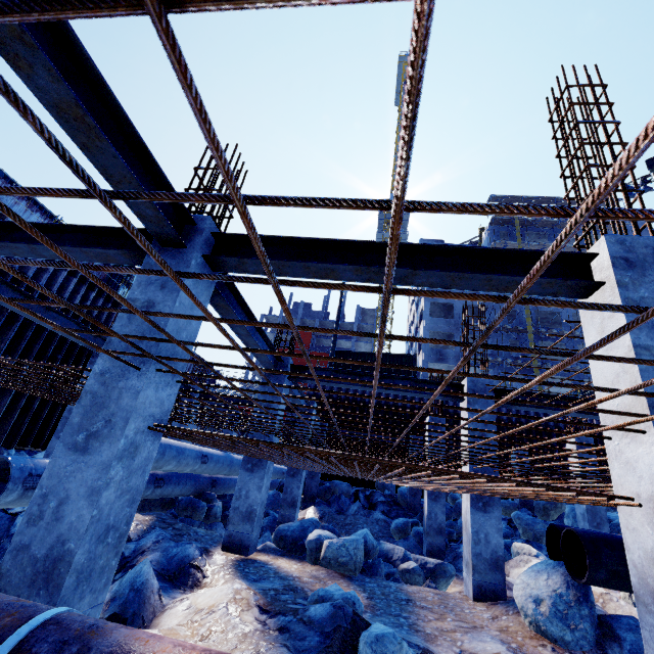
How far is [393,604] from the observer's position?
522 cm

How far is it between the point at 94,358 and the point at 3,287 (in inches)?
119

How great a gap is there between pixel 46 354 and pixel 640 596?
1589 centimetres

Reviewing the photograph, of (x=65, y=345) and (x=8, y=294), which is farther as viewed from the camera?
(x=65, y=345)

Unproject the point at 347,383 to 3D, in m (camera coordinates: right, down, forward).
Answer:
(0.54, 1.45, 8.37)

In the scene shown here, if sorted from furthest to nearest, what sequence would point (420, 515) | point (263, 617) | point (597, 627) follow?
point (420, 515)
point (597, 627)
point (263, 617)

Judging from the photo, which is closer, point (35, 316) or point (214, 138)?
point (214, 138)

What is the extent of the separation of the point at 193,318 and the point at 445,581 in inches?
374

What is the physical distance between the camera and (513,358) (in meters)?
36.4

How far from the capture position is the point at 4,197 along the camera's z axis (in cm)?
1235

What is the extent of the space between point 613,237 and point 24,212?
60.0 feet

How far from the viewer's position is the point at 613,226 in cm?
402

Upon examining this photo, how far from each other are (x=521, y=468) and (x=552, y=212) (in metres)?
6.27

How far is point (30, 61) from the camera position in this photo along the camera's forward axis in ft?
7.14

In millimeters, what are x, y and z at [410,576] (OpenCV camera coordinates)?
(1964, 5892, 7711)

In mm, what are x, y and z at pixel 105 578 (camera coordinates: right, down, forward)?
(-1979, 2254, 2926)

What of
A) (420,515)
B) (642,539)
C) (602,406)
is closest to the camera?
(642,539)

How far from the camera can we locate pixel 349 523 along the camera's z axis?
13.5 metres

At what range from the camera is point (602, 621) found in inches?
177

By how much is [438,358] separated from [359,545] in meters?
32.8

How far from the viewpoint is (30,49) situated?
2.11 m

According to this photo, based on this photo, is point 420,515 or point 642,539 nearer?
point 642,539

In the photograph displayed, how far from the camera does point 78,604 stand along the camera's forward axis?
266 cm
